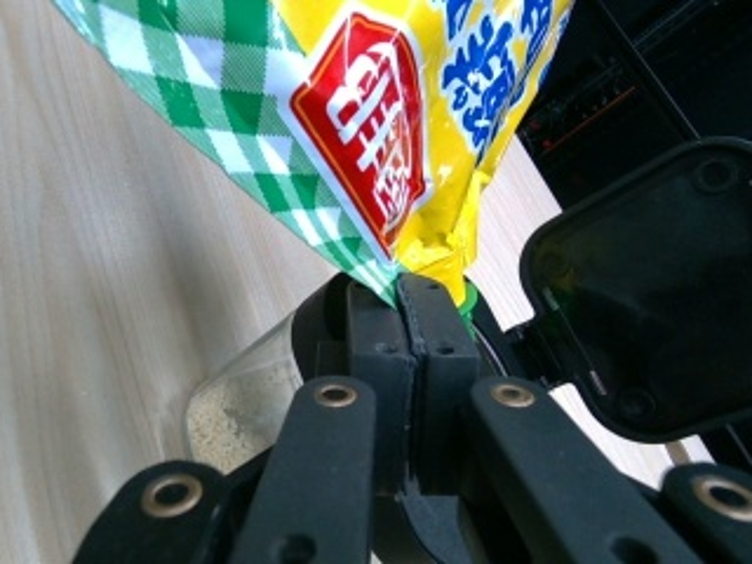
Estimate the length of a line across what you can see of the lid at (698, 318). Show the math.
Actual size ≈ 7.4 cm
Endpoints: (651, 166), (730, 419)
Apparent size = √((730 - 651)² + (419 - 166)²) = 265 px
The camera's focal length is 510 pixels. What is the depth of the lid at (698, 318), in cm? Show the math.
Distance from the camera = focal length · actual size / apparent size = 510 · 7.4 / 265 = 14.2 cm
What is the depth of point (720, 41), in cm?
167.8
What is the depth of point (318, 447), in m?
0.061
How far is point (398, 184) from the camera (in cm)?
8.9
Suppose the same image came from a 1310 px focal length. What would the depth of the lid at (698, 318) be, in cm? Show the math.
Distance from the camera = focal length · actual size / apparent size = 1310 · 7.4 / 265 = 36.6 cm
